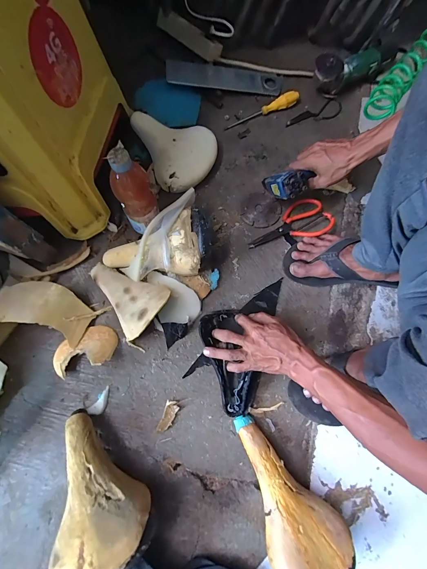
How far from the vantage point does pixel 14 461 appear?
0.501m

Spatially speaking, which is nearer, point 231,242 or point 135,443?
point 135,443

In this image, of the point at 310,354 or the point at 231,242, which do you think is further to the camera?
the point at 231,242

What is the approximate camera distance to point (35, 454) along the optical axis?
1.660 ft

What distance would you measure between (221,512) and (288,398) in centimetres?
23.1

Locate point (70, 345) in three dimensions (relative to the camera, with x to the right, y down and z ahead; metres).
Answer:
(-0.273, 0.116, 0.534)

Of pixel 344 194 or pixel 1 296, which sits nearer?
pixel 1 296

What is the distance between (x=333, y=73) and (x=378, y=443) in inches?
32.71

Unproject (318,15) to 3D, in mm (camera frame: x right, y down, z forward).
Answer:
(294, -752, 782)

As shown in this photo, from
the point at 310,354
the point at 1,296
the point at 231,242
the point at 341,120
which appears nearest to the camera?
the point at 310,354

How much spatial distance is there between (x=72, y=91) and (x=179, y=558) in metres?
0.807

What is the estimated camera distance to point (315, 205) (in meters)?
0.656

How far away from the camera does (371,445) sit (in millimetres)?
357

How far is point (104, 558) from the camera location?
1.266 ft

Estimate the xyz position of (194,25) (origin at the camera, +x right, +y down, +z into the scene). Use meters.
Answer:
(-0.052, -0.719, 0.778)

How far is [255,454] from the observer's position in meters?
0.487

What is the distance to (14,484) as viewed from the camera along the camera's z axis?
49.3 cm

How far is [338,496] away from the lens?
497mm

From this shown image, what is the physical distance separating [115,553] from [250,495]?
23.7 centimetres

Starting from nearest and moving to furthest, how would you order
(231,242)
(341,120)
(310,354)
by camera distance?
(310,354), (231,242), (341,120)

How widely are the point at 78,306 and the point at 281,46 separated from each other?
923 millimetres

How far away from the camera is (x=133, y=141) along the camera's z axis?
0.668 m

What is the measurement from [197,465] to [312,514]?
20.3 cm
